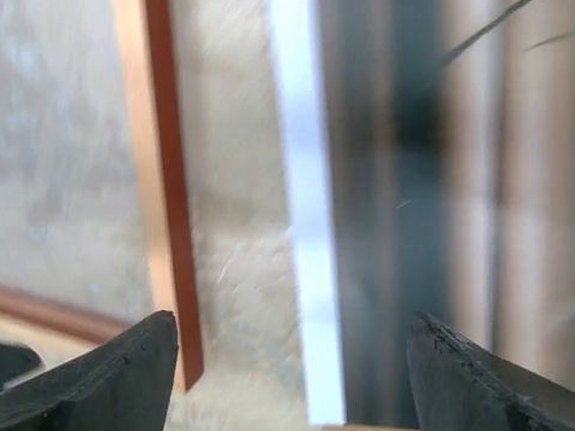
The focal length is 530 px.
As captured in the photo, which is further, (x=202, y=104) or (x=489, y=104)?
(x=202, y=104)

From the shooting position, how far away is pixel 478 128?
0.185 meters

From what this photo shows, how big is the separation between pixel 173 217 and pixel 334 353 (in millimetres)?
98

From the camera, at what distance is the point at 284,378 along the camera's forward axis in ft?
0.885

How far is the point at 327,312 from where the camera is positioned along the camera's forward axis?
0.786ft

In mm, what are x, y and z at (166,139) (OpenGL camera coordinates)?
(-53, 33, -232)

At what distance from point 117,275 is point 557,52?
9.39 inches

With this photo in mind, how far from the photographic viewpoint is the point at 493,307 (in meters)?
0.206

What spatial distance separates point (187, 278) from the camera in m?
0.262

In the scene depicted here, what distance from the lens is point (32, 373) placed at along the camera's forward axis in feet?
0.675

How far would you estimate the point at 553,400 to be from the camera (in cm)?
7.9

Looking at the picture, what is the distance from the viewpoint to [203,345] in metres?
0.286

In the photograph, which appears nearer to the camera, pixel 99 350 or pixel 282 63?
pixel 99 350

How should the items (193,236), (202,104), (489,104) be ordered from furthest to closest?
(193,236) > (202,104) > (489,104)

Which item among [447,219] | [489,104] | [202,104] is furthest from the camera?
[202,104]

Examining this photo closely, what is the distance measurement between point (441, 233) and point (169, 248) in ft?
0.403

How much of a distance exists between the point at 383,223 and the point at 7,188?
22.5 centimetres

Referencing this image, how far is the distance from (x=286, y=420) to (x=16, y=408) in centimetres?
22.3

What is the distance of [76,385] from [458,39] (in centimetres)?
15.8

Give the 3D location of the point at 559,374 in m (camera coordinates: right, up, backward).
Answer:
(0.109, -0.064, -0.204)

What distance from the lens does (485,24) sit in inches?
6.84

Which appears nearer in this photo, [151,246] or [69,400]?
[69,400]

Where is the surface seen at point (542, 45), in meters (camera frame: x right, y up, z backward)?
(0.082, 0.055, -0.168)
